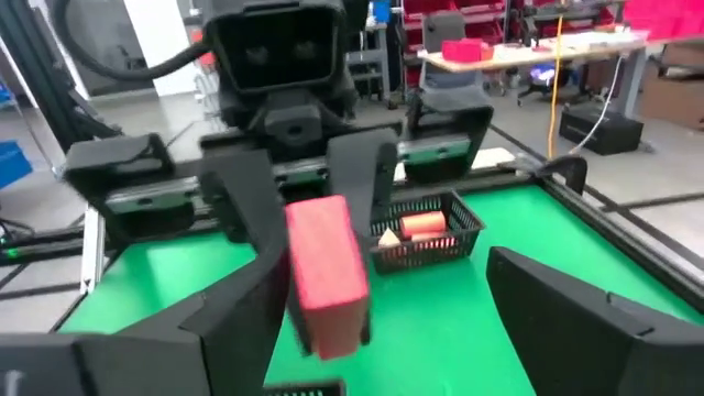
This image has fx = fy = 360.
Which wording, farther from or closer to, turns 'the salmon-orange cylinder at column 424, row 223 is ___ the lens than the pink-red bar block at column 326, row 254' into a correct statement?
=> Farther from
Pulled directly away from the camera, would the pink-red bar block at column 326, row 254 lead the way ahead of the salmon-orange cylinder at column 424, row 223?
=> No
